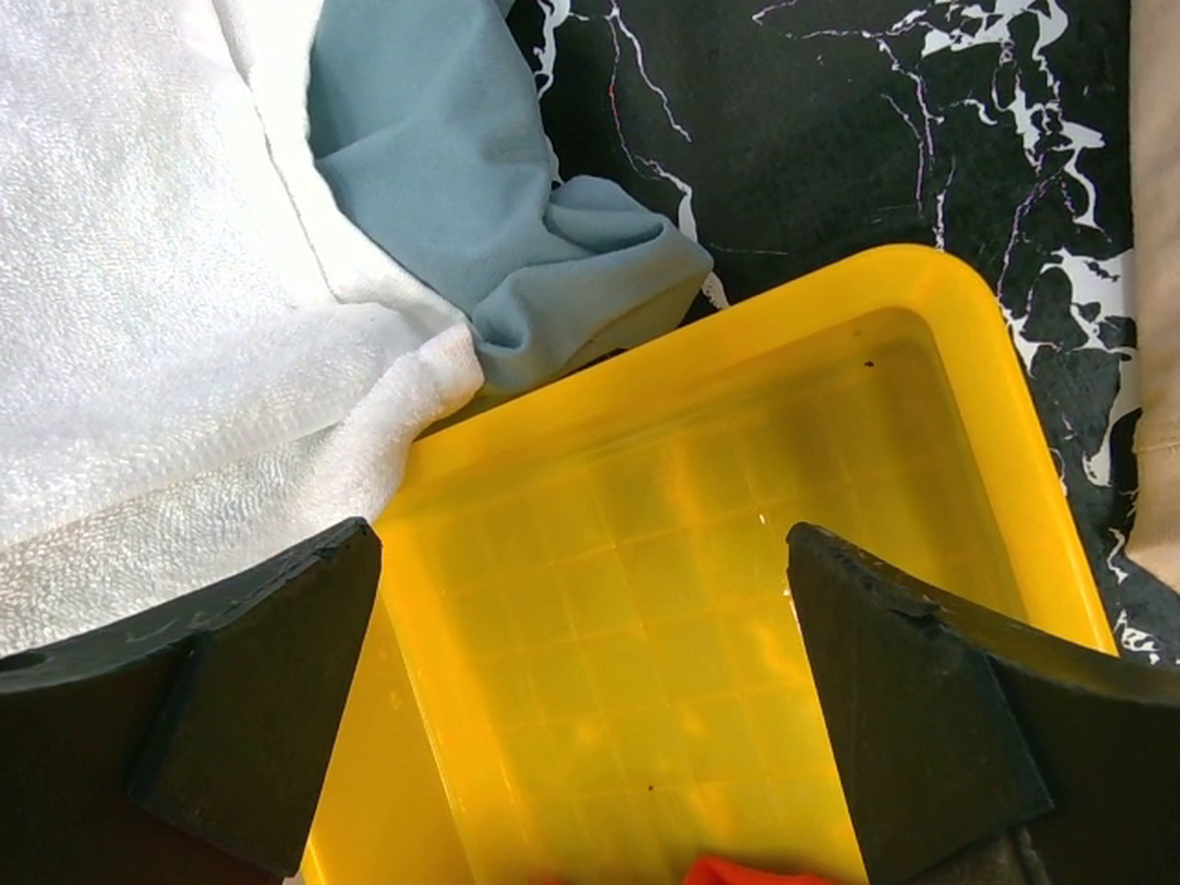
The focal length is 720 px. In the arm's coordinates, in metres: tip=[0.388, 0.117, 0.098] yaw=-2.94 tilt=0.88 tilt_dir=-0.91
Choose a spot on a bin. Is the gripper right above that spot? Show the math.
Bin: at (830, 295)
Spot straight below the gripper: (711, 490)
Gap right in the image ≈ 0.043 m
Gap up in the image ≈ 0.051 m
Image right, in the arm's axes = (cos(yaw), sin(yaw)) = (cos(-2.94), sin(-2.94)) = (-0.980, -0.200)
Image up, in the arm's axes = (-sin(yaw), cos(yaw)) = (0.200, -0.980)
Move = gap right * image right + gap up * image up = 0.043 * (-0.980, -0.200) + 0.051 * (0.200, -0.980) = (-0.032, -0.059) m
New position = tip + move = (0.388, 0.117) + (-0.032, -0.059) = (0.356, 0.058) m
Distance to move = sqrt((-0.032)^2 + (-0.059)^2) = 0.067 m
Lined up (within 0.02 m)? 0.067 >= 0.02, so no
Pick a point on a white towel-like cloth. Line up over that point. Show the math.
White towel-like cloth: at (166, 314)
Spot straight below the gripper: (711, 490)
Gap right in the image ≈ -0.144 m
Gap up in the image ≈ 0.052 m
Image right, in the arm's axes = (cos(yaw), sin(yaw)) = (cos(-2.94), sin(-2.94)) = (-0.980, -0.200)
Image up, in the arm's axes = (-sin(yaw), cos(yaw)) = (0.200, -0.980)
Move = gap right * image right + gap up * image up = -0.144 * (-0.980, -0.200) + 0.052 * (0.200, -0.980) = (0.152, -0.022) m
New position = tip + move = (0.388, 0.117) + (0.152, -0.022) = (0.540, 0.095) m
Distance to move = sqrt(0.152^2 + (-0.022)^2) = 0.154 m
Lined up to begin with (within 0.02 m)? 0.154 >= 0.02, so no
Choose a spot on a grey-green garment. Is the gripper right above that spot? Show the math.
Grey-green garment: at (461, 166)
Spot straight below the gripper: (711, 490)
Gap right in the image ≈ -0.056 m
Gap up in the image ≈ 0.091 m
Image right, in the arm's axes = (cos(yaw), sin(yaw)) = (cos(-2.94), sin(-2.94)) = (-0.980, -0.200)
Image up, in the arm's axes = (-sin(yaw), cos(yaw)) = (0.200, -0.980)
Move = gap right * image right + gap up * image up = -0.056 * (-0.980, -0.200) + 0.091 * (0.200, -0.980) = (0.073, -0.078) m
New position = tip + move = (0.388, 0.117) + (0.073, -0.078) = (0.461, 0.039) m
Distance to move = sqrt(0.073^2 + (-0.078)^2) = 0.107 m
Lined up (within 0.02 m)? 0.107 >= 0.02, so no
